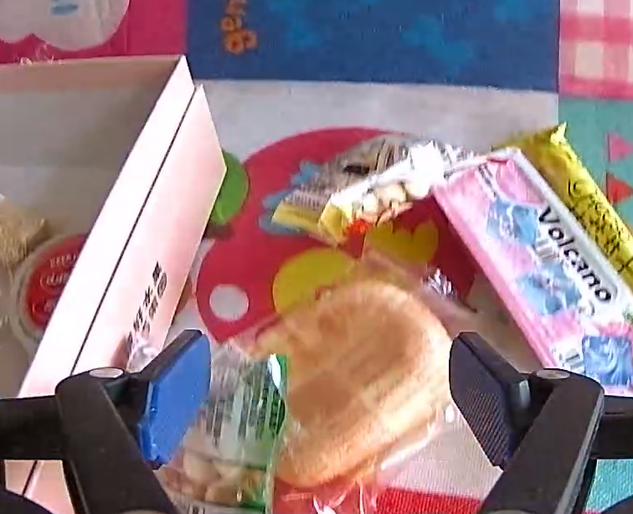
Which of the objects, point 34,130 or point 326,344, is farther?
point 34,130

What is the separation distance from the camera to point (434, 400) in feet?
0.579

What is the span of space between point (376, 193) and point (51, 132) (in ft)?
0.531

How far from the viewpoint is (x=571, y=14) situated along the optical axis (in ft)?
0.880

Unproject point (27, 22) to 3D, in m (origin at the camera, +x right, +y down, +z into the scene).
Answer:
(-0.193, -0.151, 0.361)

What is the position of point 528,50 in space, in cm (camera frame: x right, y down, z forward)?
(10.3, -9.8, 27.9)

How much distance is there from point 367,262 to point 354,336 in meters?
0.043

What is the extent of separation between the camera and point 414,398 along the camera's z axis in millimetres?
175

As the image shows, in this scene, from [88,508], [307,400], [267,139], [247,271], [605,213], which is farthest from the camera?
[267,139]

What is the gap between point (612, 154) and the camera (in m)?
0.258

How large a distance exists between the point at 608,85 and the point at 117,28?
275 mm

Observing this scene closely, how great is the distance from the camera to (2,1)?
36.2 centimetres

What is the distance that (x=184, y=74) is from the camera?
238 mm

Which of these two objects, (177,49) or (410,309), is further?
(177,49)

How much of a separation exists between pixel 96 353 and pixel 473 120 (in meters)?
0.197

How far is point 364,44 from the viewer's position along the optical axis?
30.2 centimetres

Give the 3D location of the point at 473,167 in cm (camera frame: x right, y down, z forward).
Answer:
(6.0, -3.3, 23.1)

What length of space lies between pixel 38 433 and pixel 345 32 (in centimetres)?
26.6

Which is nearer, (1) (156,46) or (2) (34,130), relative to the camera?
(2) (34,130)

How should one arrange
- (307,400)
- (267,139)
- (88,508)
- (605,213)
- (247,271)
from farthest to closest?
1. (267,139)
2. (247,271)
3. (605,213)
4. (307,400)
5. (88,508)

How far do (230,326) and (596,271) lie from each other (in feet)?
0.451

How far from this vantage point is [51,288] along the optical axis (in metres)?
0.238

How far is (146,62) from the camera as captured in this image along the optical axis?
0.239 meters
